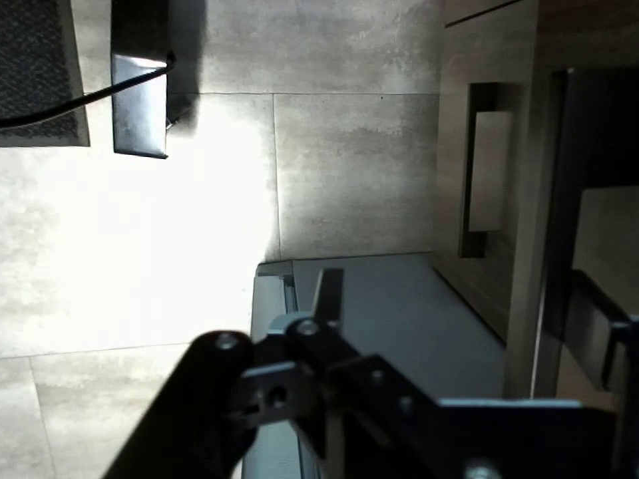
Q: Say how far point [255, 260] is from point [355, 243]. (Unit: m)
A: 0.188 m
Q: Say how far point [160, 213] is from point [116, 56]. (Unit: m)
A: 0.293 m
Q: Say how far point [250, 275] is from point [38, 231]. (Unit: m)
A: 0.359 m
Q: Depth to point [255, 260], please. (Unit: m)
A: 0.920 m
Q: does point [250, 275] sit further than 0.4 m away from the lens
A: yes
Q: whats closer to the camera point [116, 56] or point [355, 243]
A: point [116, 56]
Q: Which is nearer in depth, point [38, 231] or point [467, 334]?
A: point [467, 334]
Q: Estimate the distance from the camera to point [160, 213]. (Unit: m)
A: 0.876 m
